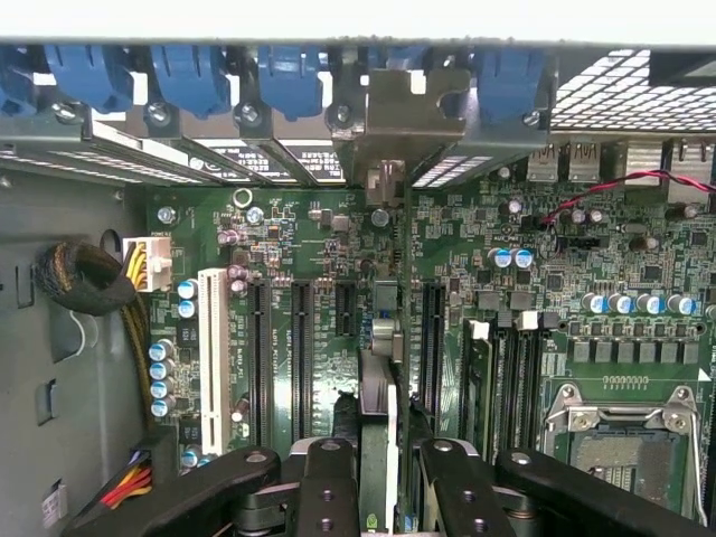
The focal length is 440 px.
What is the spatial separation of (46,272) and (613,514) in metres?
0.170

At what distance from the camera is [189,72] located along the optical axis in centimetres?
8.1

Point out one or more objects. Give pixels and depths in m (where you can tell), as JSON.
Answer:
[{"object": "motherboard", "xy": [303, 214], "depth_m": 0.206}, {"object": "gpu", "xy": [379, 408]}]

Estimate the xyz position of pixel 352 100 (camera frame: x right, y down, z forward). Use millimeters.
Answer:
(-1, -38, 95)

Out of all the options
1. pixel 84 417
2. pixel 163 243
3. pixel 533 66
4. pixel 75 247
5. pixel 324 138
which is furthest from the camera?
pixel 163 243

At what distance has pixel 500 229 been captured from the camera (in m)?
0.205

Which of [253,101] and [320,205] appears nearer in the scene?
[253,101]

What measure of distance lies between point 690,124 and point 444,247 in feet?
0.333

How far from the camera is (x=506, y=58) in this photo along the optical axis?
0.259ft

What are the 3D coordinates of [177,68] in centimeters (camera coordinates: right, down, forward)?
(-3.3, -3.8, 8.1)

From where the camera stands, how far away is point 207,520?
8.4 cm

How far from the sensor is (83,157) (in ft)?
0.397

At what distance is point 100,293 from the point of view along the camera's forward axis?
0.515 ft

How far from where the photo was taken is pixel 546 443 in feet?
0.700

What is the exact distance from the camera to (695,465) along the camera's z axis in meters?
0.214

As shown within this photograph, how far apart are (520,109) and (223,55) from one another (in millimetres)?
60

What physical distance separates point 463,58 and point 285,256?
138 mm

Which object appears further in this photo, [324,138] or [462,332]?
[462,332]
